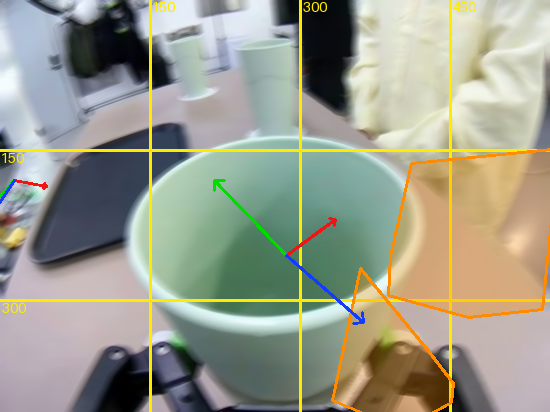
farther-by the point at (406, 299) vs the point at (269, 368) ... 6.2 in
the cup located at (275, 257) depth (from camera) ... 5.5 in
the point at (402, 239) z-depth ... 3.2 in
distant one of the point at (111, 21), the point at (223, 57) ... the point at (223, 57)
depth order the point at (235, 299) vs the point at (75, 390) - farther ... the point at (75, 390)
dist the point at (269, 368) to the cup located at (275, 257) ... 2.9 in
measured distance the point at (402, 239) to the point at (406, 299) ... 6.8 in
